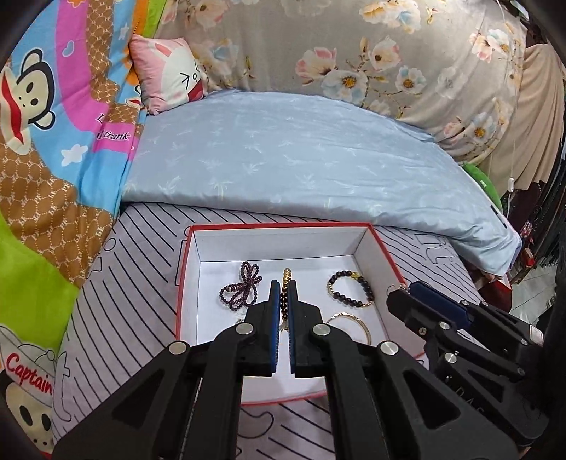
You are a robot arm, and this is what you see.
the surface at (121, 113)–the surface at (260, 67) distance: 65.6 centimetres
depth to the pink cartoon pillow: 55.9 centimetres
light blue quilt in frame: Yes
